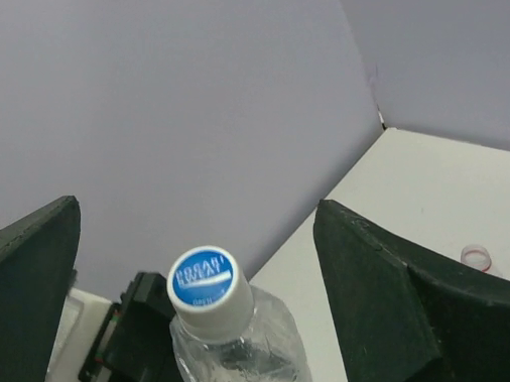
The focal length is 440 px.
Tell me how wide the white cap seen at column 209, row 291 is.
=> About 31 mm
